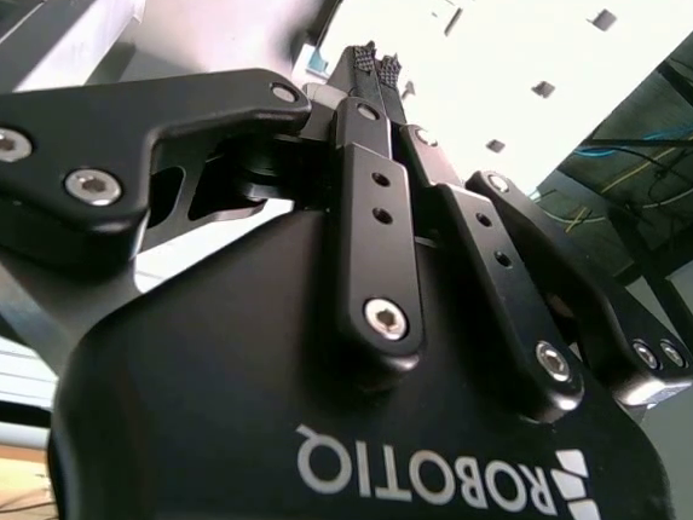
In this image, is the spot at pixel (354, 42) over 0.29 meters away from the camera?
No.
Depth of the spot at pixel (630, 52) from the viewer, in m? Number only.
0.216
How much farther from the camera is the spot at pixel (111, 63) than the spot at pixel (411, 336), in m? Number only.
0.157
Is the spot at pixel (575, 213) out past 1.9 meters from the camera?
No.
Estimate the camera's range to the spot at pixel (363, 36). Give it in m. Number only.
0.214
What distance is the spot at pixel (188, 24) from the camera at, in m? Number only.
0.215
